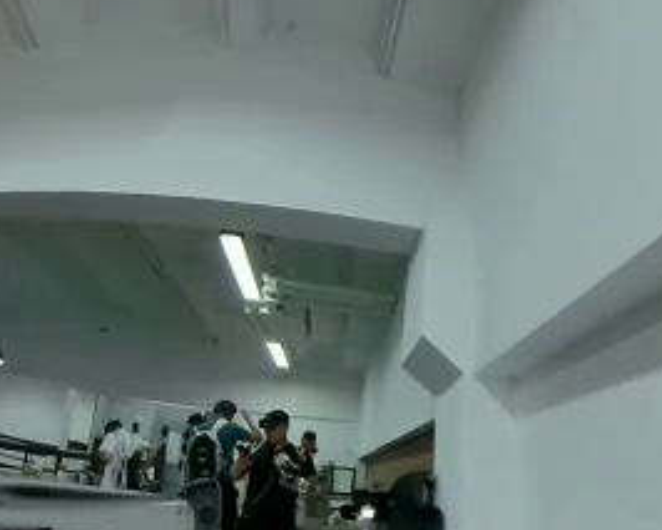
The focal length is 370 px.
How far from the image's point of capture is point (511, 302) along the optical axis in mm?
958

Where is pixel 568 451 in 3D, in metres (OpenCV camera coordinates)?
(0.589, 0.459, 0.736)

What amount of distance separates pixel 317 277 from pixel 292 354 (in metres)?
1.767

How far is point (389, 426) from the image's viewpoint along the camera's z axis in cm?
299.5

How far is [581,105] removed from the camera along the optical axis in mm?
755

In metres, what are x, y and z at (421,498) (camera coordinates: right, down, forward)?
(0.320, 0.903, 1.241)

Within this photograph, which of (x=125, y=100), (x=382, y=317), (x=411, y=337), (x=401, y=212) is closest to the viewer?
(x=411, y=337)

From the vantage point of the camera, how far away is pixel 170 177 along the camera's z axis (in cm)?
171.2

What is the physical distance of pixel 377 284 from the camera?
12.837ft

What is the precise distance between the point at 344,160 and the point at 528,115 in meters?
0.894

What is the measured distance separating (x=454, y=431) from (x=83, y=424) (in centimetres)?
531.0

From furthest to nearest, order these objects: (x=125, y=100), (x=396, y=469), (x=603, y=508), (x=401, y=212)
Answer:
(x=396, y=469) > (x=125, y=100) > (x=401, y=212) > (x=603, y=508)

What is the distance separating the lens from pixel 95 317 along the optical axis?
17.039ft

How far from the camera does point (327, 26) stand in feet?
7.333

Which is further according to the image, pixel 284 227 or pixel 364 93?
pixel 364 93

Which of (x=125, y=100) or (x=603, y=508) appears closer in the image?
(x=603, y=508)

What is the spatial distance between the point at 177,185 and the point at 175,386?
4.015m

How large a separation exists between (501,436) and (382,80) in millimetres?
1994

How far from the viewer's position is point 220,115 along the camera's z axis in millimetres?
1928

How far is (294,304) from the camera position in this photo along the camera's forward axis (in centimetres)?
420.6

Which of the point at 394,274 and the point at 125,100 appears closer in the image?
the point at 125,100

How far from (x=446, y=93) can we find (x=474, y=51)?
0.985 ft

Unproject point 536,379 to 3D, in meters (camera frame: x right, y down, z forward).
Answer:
(0.617, 0.334, 0.984)
